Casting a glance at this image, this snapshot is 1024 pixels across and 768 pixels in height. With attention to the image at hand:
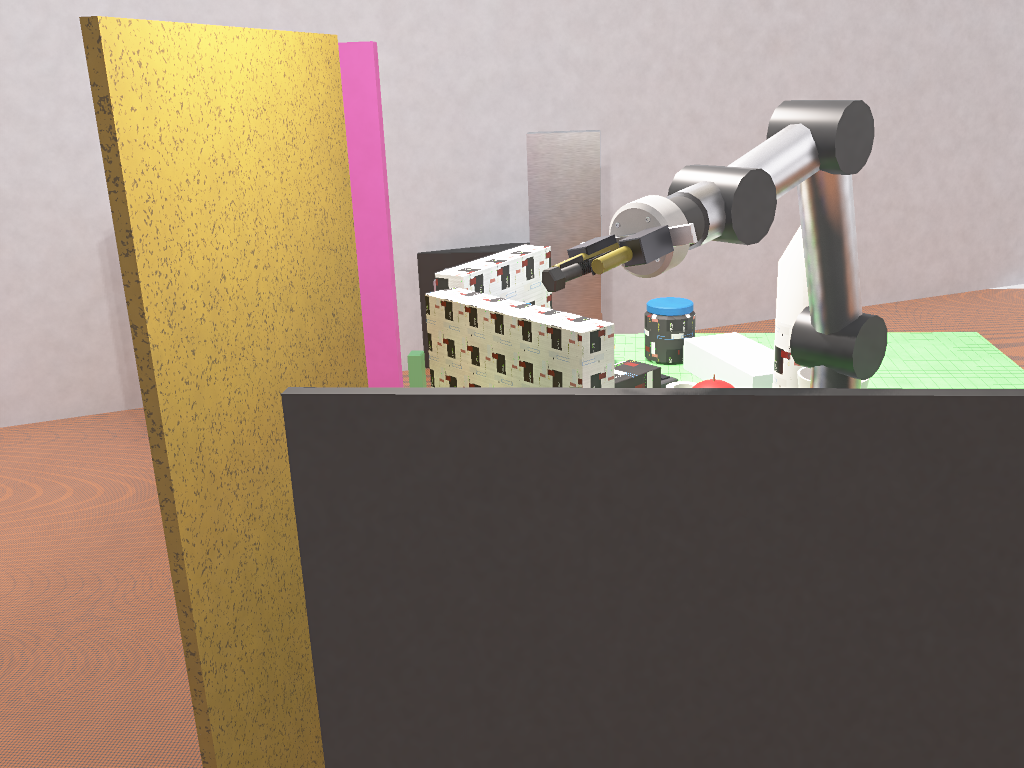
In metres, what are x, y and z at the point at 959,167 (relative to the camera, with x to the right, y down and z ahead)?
(2.454, -1.187, 5.373)

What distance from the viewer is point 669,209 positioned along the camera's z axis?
0.869 meters

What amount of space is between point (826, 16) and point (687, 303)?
12.435 ft

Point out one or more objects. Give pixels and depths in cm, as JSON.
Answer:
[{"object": "bolt", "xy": [564, 274], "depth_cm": 80.5}]

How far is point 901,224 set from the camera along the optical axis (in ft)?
17.542

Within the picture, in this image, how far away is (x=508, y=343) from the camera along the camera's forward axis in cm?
121.7

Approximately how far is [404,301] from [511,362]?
333.4 centimetres

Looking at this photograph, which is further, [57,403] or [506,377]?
[57,403]

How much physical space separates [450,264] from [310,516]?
355.5 cm

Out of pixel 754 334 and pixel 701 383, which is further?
pixel 754 334

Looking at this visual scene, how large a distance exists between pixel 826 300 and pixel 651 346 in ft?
2.035

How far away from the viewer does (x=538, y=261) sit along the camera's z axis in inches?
66.84

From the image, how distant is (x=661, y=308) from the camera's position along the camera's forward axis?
5.428 feet

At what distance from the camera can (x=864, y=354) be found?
1.089 m

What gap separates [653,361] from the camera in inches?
66.58

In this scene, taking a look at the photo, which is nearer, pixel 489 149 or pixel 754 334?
pixel 754 334

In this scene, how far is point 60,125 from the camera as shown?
3.820m

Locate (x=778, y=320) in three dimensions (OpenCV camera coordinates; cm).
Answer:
(36.3, -8.6, 133.4)
